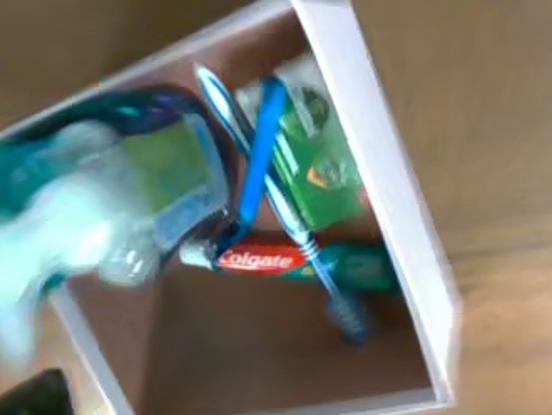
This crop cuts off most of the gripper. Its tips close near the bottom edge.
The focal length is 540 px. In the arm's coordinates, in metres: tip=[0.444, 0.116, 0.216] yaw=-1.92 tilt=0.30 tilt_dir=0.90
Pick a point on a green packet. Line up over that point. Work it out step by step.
Green packet: at (322, 166)
Spot straight below the gripper: (426, 134)
Error right in the image ≈ -0.052 m
Error up in the image ≈ -0.016 m
Image right, in the arm's axes = (cos(yaw), sin(yaw)) = (cos(-1.92), sin(-1.92)) = (-0.342, -0.940)
Image up, in the arm's axes = (-sin(yaw), cos(yaw)) = (0.940, -0.342)
Move = error right × image right + error up × image up = -0.052 × (-0.342, -0.940) + (-0.016) × (0.940, -0.342) = (0.003, 0.054) m
Target = tip + move = (0.444, 0.116) + (0.003, 0.054) = (0.447, 0.170) m
Length of the move = √(0.003² + 0.054²) = 0.054 m
Lined up to begin with (within 0.02 m)? 0.054 ≥ 0.02, so no
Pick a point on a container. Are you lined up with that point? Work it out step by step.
Container: at (383, 166)
Spot straight below the gripper: (426, 134)
Error right in the image ≈ -0.013 m
Error up in the image ≈ -0.003 m
Image right, in the arm's axes = (cos(yaw), sin(yaw)) = (cos(-1.92), sin(-1.92)) = (-0.342, -0.940)
Image up, in the arm's axes = (-sin(yaw), cos(yaw)) = (0.940, -0.342)
Move = error right × image right + error up × image up = -0.013 × (-0.342, -0.940) + (-0.003) × (0.940, -0.342) = (0.002, 0.013) m
Target = tip + move = (0.444, 0.116) + (0.002, 0.013) = (0.446, 0.129) m
Length of the move = √(0.002² + 0.013²) = 0.013 m
Lined up (within 0.02 m)? 0.013 < 0.02, so yes
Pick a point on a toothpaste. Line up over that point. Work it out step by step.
Toothpaste: at (263, 255)
Spot straight below the gripper: (426, 134)
Error right in the image ≈ -0.090 m
Error up in the image ≈ -0.077 m
Image right, in the arm's axes = (cos(yaw), sin(yaw)) = (cos(-1.92), sin(-1.92)) = (-0.342, -0.940)
Image up, in the arm's axes = (-sin(yaw), cos(yaw)) = (0.940, -0.342)
Move = error right × image right + error up × image up = -0.090 × (-0.342, -0.940) + (-0.077) × (0.940, -0.342) = (-0.042, 0.111) m
Target = tip + move = (0.444, 0.116) + (-0.042, 0.111) = (0.402, 0.227) m
Length of the move = √((-0.042)² + 0.111²) = 0.119 m
Lined up to begin with (within 0.02 m)? 0.119 ≥ 0.02, so no
